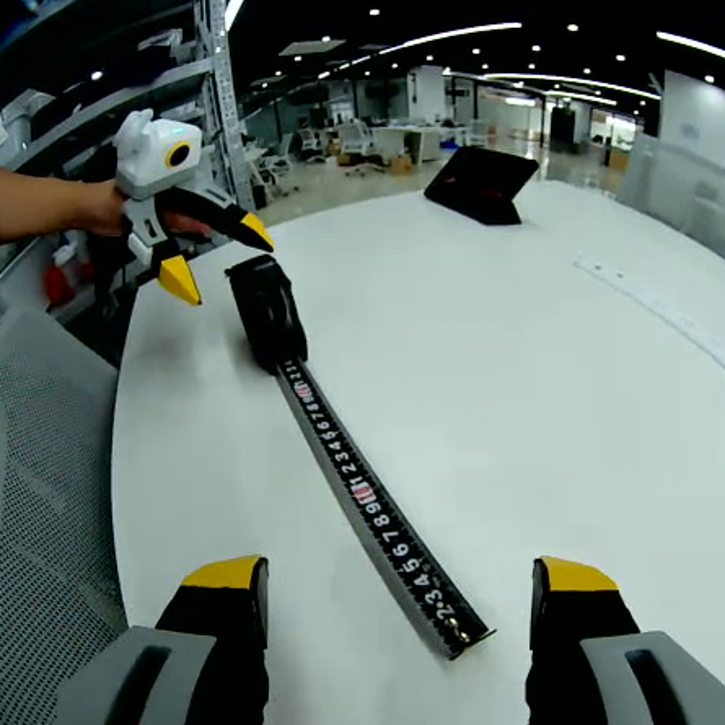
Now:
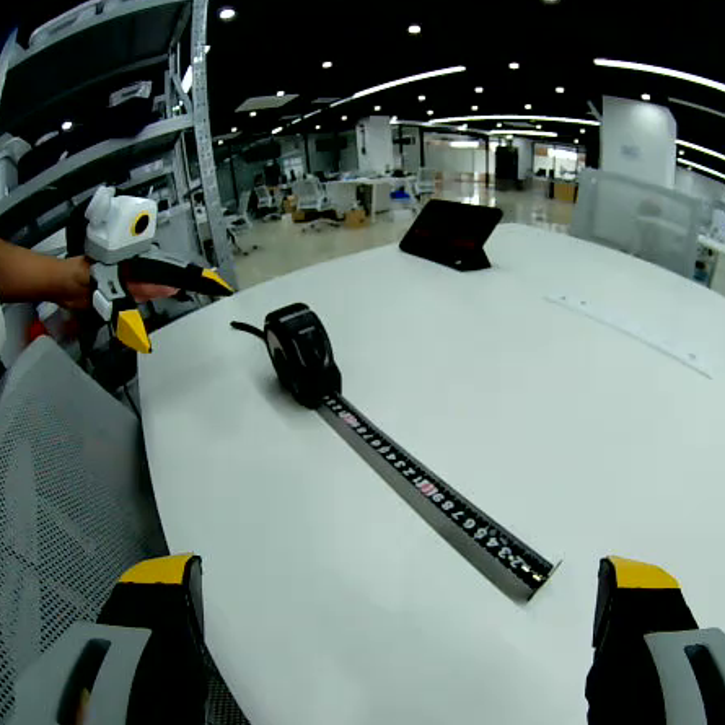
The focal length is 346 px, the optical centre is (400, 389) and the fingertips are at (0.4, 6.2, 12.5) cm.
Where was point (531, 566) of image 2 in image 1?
[461, 623]
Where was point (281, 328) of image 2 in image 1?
[247, 280]
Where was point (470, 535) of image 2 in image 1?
[396, 565]
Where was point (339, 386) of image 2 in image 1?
[302, 350]
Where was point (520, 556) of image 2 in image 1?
[452, 606]
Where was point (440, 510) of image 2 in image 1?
[370, 526]
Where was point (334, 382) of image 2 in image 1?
[298, 344]
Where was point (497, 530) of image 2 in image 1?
[432, 566]
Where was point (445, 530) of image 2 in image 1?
[372, 550]
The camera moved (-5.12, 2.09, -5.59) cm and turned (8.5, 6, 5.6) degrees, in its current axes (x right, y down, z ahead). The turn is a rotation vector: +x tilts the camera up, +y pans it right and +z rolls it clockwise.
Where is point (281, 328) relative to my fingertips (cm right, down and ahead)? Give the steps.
Match in image 1: (247, 280)
Lens distortion: too large to triangulate
Depth by eye: about 29.3 cm
Right of the camera: about -10.7 cm
Down from the camera: about -5.5 cm
From the fingertips = (right, down, depth) - fingertips = (-10.7, -5.5, 29.3) - (0.4, 6.2, 12.5) = (-11.1, -11.7, 16.8) cm
Would closing now pinch that exact spot? no
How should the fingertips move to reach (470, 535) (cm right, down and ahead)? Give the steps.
Match in image 1: (396, 565)
Lens distortion: large, but it has little effect on this depth
Corrected for the turn = (396, 565) rotated by (-8.5, -6, -5.6) degrees = (379, 638)
Parallax in y = 638 - 535 = 103 px
Pixels from centre = 638 - 389 = 249 px
Depth = (focal length * move down - pixels from centre * move ahead) / parallax = (346 * 2.09 - 249 * (-5.59)) / 103 = (723.14 - (-1391.91)) / 103 = 2115.05 / 103 = 20.5 cm
Right of the camera: about 4.5 cm
Down from the camera: about 9.3 cm
From the fingertips = (right, down, depth) - fingertips = (4.5, 9.3, 20.5) - (0.4, 6.2, 12.5) = (4.1, 3.1, 8.0) cm
Would closing now pinch that exact spot? no
